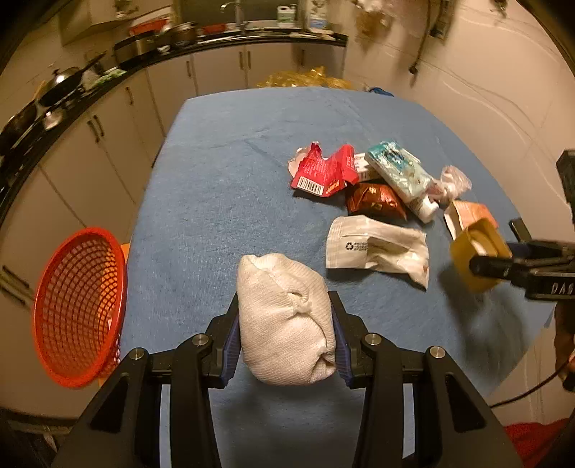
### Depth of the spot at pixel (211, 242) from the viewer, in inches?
~8.2 in

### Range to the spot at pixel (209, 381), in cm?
~6.3 cm

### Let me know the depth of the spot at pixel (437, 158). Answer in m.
~0.326 m

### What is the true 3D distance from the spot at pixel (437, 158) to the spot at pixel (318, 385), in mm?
~414 mm

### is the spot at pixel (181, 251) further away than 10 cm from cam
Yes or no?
yes

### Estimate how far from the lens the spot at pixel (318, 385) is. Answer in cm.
~14.1 cm

